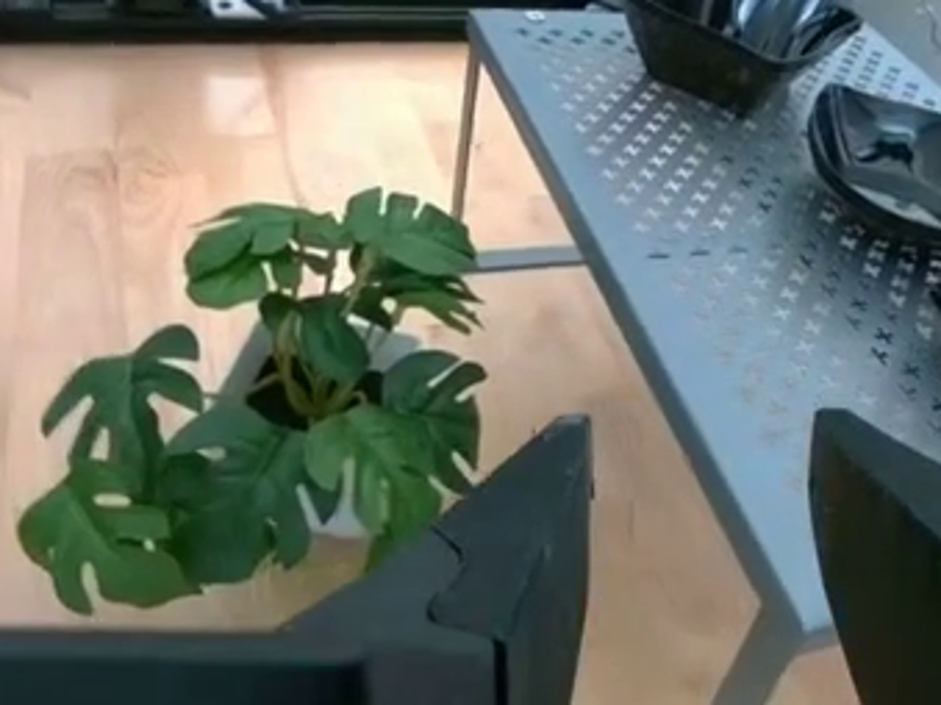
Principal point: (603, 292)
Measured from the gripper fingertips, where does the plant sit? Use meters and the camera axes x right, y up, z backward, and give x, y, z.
(-0.149, -0.051, -0.172)

